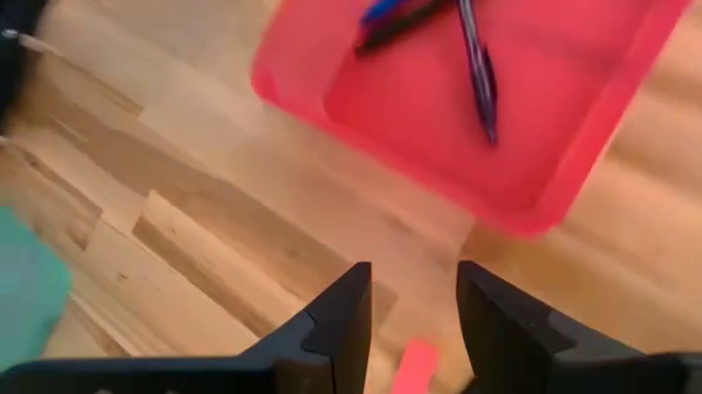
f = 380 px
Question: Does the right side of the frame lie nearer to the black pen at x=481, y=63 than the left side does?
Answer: Yes

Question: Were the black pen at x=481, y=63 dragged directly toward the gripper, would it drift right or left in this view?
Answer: Left

